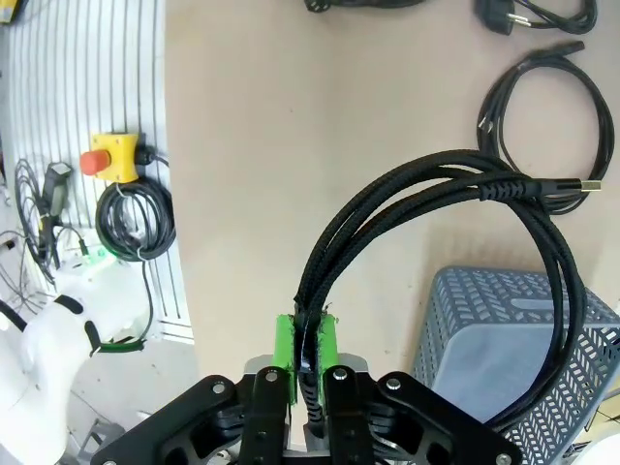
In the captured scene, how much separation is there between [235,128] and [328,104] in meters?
0.10

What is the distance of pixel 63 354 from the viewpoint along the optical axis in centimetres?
42.0

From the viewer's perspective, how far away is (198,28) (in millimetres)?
308

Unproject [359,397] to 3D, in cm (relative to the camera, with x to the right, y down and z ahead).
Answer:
(1.4, 4.4, 9.0)

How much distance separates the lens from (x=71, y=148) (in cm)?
54.1

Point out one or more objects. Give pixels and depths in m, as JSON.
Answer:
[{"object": "red button", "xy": [93, 162], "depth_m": 0.437}]

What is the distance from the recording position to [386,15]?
281 mm

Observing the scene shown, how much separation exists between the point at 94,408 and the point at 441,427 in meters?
2.96

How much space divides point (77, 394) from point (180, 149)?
277.6 cm

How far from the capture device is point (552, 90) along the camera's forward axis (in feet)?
0.91

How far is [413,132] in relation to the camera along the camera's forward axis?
0.32 meters

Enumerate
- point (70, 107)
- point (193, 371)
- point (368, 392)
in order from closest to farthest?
point (368, 392), point (70, 107), point (193, 371)

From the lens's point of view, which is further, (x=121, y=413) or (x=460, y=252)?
(x=121, y=413)

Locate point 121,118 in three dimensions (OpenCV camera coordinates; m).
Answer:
(-0.315, -0.203, 0.506)

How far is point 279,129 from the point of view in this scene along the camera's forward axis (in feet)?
1.11

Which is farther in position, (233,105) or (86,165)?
(86,165)

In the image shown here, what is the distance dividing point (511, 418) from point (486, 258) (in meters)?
0.25

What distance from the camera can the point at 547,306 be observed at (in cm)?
27.0
